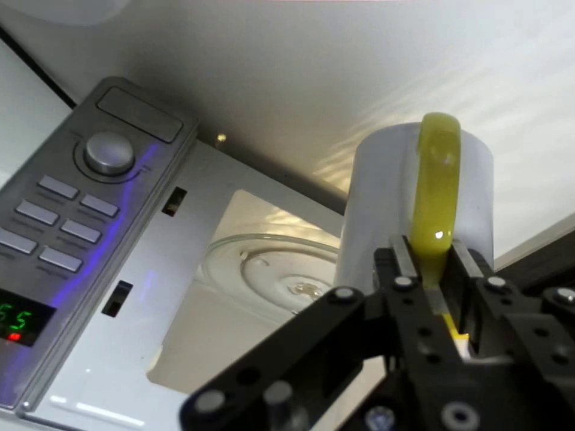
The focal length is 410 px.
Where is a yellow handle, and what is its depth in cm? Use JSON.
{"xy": [435, 213], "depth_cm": 15.5}
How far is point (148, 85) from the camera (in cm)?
35.6
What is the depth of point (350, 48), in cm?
28.7
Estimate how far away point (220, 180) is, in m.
0.371
